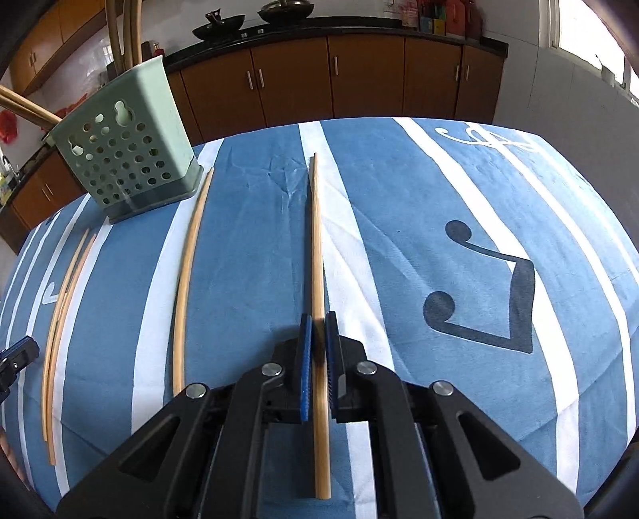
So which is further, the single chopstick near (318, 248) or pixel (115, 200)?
pixel (115, 200)
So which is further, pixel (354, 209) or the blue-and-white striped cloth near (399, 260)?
pixel (354, 209)
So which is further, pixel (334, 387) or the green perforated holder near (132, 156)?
green perforated holder near (132, 156)
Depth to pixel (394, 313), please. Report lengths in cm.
13.1
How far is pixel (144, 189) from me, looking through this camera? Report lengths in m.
0.195
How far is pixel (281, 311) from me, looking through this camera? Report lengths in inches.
5.4
